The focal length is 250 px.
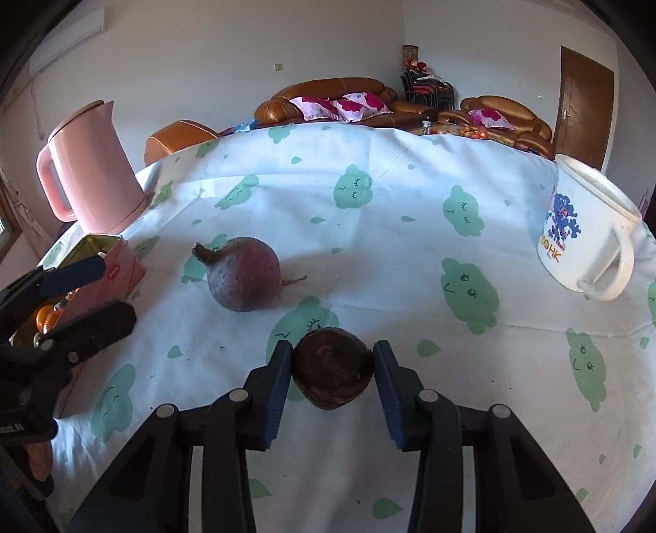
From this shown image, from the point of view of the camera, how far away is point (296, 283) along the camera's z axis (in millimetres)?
182

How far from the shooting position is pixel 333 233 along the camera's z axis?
0.721 ft

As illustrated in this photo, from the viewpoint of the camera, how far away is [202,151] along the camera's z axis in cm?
32.9

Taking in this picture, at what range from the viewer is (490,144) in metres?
0.228

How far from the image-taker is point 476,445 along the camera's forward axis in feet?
0.199

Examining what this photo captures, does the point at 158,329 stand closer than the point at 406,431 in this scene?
No

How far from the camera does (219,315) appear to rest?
0.167m

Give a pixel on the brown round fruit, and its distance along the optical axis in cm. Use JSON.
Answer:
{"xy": [332, 375], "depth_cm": 10.9}

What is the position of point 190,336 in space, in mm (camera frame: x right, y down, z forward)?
(-100, 38, 156)

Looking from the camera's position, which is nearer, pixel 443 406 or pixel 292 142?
pixel 443 406

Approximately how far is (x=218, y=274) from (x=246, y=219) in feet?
0.424

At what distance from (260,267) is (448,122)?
11.220 feet

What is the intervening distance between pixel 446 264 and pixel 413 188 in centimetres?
11.1

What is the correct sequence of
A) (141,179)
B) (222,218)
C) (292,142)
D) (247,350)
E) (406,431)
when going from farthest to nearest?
(141,179)
(292,142)
(222,218)
(247,350)
(406,431)

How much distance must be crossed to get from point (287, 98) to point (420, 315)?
2711 mm

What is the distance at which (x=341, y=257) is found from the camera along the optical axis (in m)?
0.197

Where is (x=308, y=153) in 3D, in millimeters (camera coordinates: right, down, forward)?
(-28, -162, 285)

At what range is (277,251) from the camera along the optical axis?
8.23 inches
